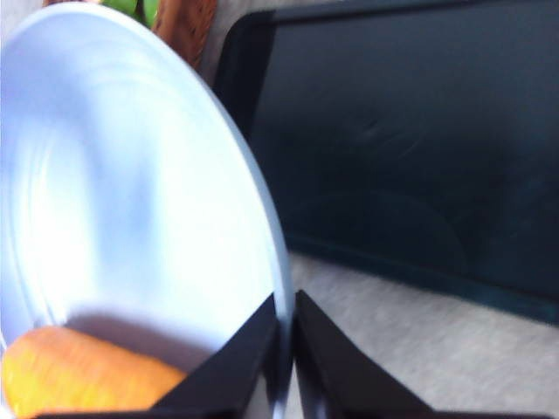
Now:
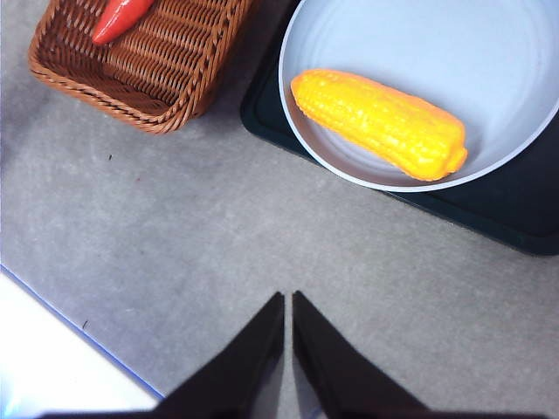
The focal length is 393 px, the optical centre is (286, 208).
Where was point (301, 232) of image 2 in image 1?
hidden
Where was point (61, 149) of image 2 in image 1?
hidden
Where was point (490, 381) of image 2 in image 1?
out of view
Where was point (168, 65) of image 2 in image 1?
hidden
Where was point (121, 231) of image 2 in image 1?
hidden
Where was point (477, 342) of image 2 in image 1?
out of view
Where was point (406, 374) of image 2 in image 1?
out of view
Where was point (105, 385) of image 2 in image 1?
out of view
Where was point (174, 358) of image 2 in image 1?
out of view
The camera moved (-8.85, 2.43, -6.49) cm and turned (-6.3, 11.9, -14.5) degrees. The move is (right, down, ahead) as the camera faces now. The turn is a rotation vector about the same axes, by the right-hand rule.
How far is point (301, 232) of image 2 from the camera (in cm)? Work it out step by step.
In image 1: hidden, so can't triangulate
Depth ≈ 31.0 cm
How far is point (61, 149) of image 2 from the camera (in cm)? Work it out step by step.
In image 1: hidden, so can't triangulate
Depth ≈ 40.9 cm
